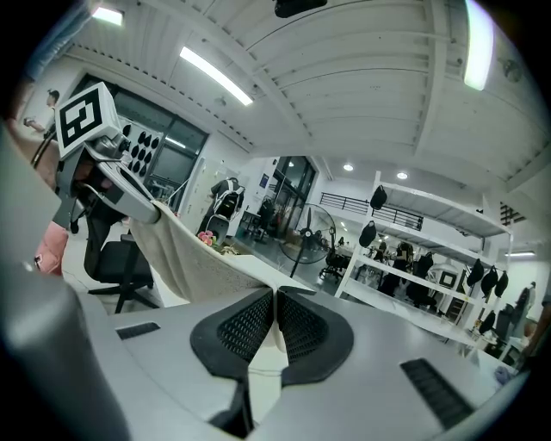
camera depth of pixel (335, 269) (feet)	8.9
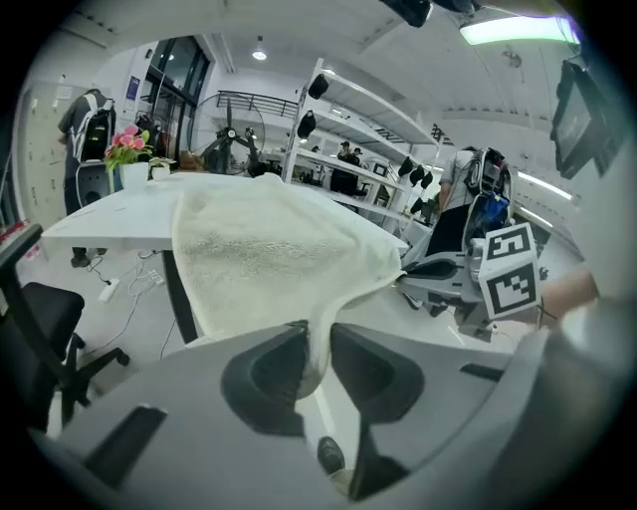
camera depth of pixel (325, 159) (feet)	4.5
